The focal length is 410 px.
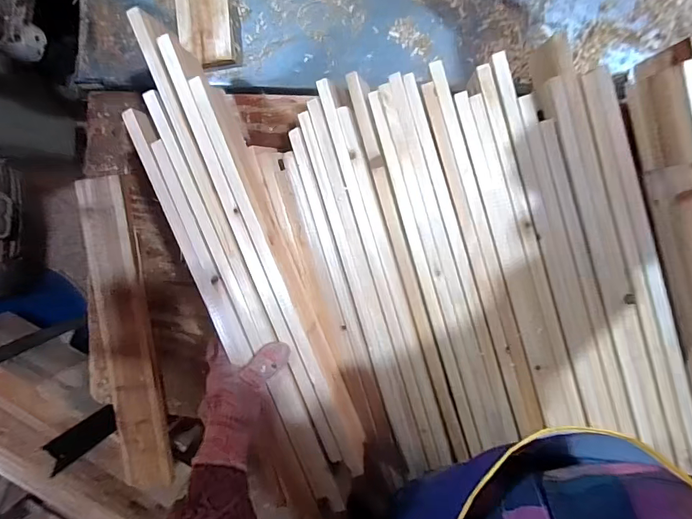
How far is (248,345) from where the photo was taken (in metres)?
0.45

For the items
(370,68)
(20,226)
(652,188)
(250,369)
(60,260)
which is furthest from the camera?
(60,260)

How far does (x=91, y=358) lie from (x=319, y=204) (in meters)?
0.47

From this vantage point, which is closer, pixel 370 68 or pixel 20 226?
pixel 370 68

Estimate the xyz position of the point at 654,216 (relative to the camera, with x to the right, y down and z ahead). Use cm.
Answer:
(36.4, -5.1, 49.5)

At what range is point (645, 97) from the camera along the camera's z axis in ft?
1.59

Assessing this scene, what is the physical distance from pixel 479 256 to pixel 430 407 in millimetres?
197

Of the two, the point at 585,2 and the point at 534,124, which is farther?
the point at 585,2

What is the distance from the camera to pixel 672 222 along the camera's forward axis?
476 mm

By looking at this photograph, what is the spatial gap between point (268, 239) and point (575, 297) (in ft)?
1.17

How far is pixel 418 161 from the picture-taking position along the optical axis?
1.585ft

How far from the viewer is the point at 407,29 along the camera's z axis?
55.2cm

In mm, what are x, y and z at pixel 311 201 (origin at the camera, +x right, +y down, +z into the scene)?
(-44, -74, 508)

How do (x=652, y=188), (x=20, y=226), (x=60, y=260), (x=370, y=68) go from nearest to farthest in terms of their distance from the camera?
1. (x=652, y=188)
2. (x=370, y=68)
3. (x=20, y=226)
4. (x=60, y=260)

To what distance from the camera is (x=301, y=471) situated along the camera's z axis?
1.518 feet

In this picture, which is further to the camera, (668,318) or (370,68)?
(370,68)

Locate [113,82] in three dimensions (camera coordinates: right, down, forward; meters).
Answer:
(-0.358, -0.273, 0.602)

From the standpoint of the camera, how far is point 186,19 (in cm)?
56.4

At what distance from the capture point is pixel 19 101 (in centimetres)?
80.9

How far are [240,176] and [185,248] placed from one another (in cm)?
10.2

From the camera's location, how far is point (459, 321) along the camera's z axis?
1.635 feet

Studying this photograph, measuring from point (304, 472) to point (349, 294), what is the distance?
208 mm

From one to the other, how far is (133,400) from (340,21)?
25.86 inches
